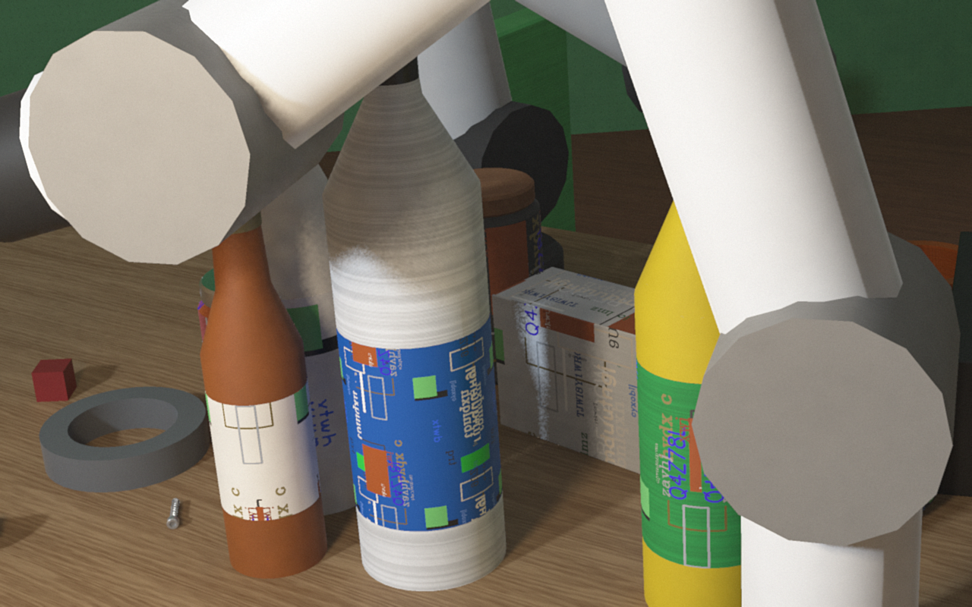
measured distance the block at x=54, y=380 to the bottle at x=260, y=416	35 centimeters
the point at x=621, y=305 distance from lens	107 centimeters
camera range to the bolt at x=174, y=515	103 centimeters
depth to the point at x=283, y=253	97 centimeters
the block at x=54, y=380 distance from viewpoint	122 centimeters
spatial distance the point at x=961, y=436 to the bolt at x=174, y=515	49 centimeters
